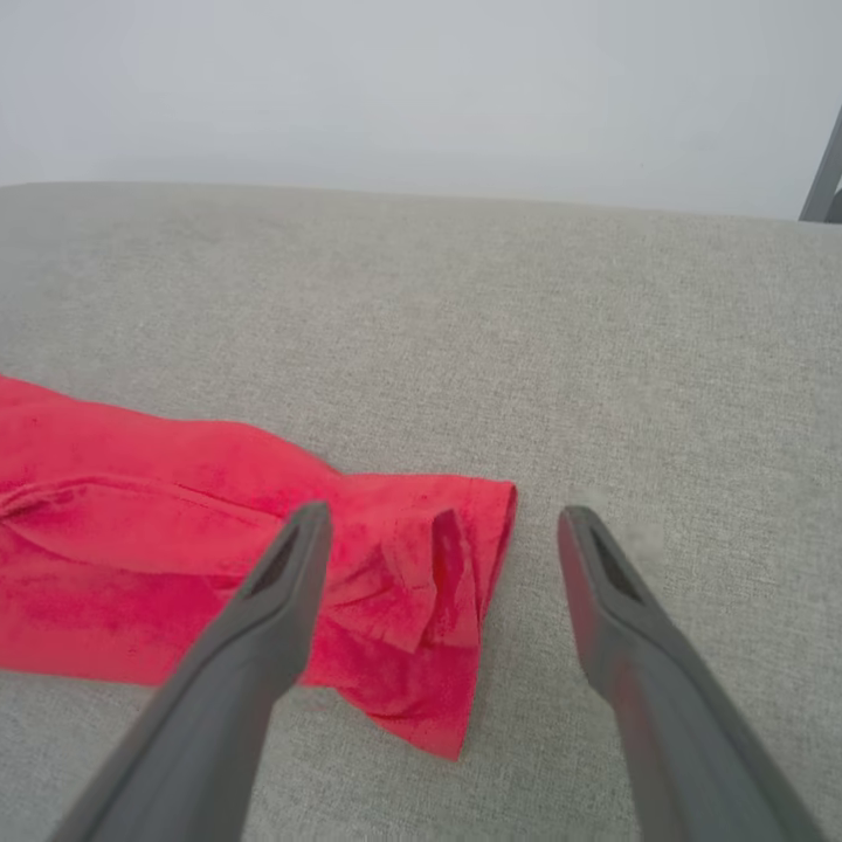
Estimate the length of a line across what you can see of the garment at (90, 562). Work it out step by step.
True size ≈ 12.1 cm
Endpoints: (70, 675), (119, 408)
Size in the image = sqrt((119 - 70)^2 + (675 - 408)^2) = 271 px
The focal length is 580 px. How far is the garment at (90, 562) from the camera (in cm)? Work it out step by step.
Depth = focal length * true size / size in the image = 580 * 12.1 / 271 = 25.9 cm
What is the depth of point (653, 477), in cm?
25.3
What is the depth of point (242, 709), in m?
0.070
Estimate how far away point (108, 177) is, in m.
0.774
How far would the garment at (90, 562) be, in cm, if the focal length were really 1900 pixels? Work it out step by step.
Depth = focal length * true size / size in the image = 1900 * 12.1 / 271 = 84.8 cm
